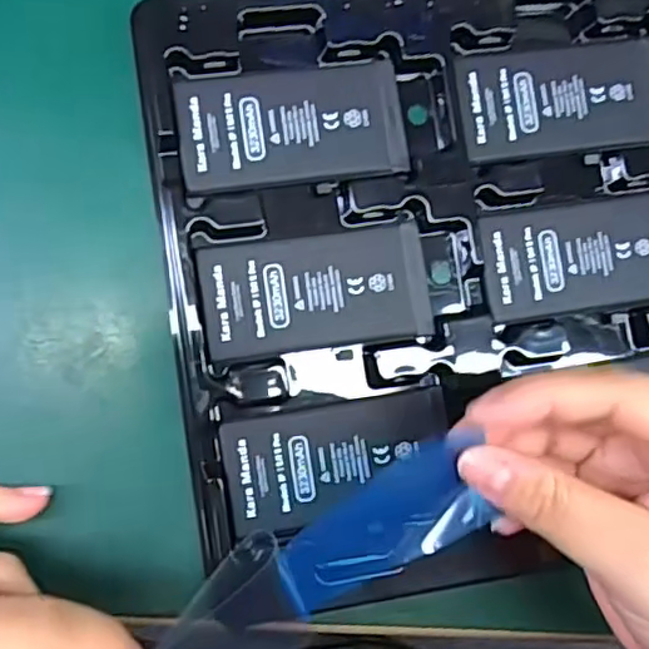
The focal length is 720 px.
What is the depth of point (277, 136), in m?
0.266
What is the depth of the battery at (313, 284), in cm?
26.5
